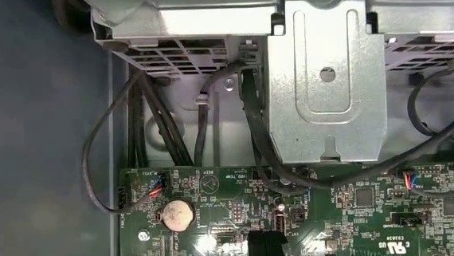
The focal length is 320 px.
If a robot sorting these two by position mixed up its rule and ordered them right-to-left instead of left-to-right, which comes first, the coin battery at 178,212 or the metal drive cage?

The metal drive cage

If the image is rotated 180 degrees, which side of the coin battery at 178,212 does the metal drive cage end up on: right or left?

Left

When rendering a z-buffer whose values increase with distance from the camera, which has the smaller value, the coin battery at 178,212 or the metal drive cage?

The metal drive cage

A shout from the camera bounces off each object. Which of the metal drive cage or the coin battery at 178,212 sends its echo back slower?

The coin battery

